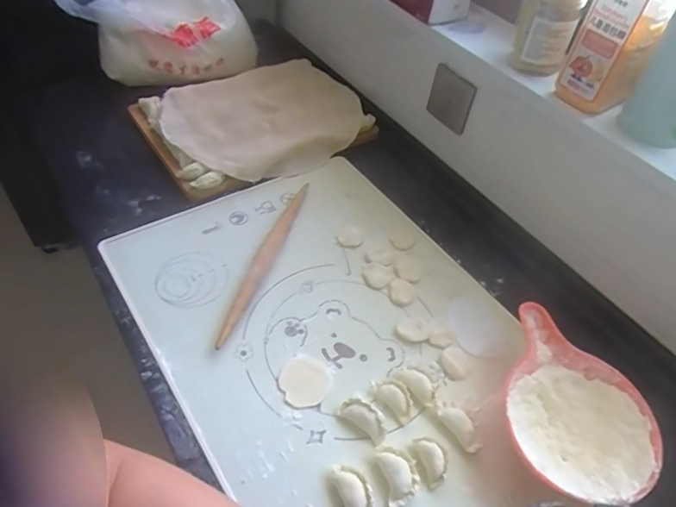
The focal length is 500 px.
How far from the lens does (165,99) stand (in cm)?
91.1

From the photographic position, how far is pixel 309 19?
1.05 meters

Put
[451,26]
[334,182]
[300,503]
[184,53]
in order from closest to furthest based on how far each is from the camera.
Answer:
[300,503]
[451,26]
[334,182]
[184,53]

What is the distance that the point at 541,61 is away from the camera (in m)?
0.72

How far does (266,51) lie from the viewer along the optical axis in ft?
3.46

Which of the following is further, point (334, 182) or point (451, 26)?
point (334, 182)

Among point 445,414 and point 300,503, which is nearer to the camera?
point 300,503

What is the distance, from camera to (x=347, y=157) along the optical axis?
0.98 m

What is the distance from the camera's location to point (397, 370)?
0.64m

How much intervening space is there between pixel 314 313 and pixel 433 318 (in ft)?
0.55

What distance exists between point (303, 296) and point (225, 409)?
0.20 m

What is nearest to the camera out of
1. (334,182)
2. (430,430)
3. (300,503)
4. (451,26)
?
(300,503)

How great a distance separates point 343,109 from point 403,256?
38.5cm

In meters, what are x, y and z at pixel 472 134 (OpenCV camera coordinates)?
(0.227, -0.199, 0.840)

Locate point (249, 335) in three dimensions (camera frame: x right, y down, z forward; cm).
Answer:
(-11.7, 10.9, 65.9)

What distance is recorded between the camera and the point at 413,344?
671 mm

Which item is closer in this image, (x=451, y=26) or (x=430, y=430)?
(x=430, y=430)

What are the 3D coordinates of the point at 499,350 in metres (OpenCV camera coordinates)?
(0.214, 0.128, 0.660)

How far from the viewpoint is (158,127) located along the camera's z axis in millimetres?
871

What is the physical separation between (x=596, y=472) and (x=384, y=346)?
0.28m

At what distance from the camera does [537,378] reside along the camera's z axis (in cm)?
60.7

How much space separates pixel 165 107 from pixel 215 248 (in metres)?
0.30

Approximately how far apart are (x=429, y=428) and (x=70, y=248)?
149.6 centimetres
